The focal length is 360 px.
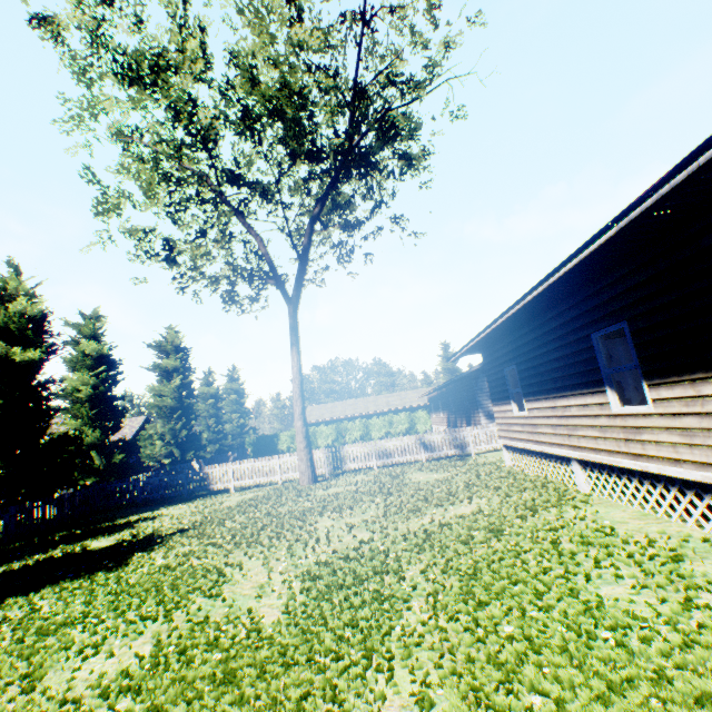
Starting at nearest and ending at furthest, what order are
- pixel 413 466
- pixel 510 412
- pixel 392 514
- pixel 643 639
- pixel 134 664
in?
pixel 643 639 → pixel 134 664 → pixel 392 514 → pixel 510 412 → pixel 413 466

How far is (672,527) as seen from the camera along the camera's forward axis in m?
5.72

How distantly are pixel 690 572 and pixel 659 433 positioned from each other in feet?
7.48

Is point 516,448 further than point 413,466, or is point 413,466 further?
point 413,466

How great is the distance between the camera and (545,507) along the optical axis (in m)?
7.72

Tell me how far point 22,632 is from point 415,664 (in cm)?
614

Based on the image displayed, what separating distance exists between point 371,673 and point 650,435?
5.76 meters

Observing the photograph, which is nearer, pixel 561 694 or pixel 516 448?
pixel 561 694

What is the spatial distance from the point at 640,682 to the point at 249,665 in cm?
369

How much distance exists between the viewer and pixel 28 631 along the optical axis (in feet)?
18.3

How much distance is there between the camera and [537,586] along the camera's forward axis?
4531 mm

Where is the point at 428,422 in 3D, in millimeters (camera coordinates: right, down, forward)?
(8802, 7995, 43000)

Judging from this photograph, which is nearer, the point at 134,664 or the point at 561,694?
the point at 561,694

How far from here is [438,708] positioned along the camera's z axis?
3010 millimetres

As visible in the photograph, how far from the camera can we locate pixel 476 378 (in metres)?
22.3

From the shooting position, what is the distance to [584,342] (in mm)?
7453

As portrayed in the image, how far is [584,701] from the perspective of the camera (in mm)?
2775

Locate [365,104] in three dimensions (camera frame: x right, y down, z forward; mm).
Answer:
(505, -13448, 19000)

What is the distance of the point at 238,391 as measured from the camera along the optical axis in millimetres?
46719

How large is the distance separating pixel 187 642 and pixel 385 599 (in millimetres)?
2583

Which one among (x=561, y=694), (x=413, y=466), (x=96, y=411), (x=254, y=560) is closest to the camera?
(x=561, y=694)

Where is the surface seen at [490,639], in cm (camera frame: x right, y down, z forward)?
(139, 294, 370)

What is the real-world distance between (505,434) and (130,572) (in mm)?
11700
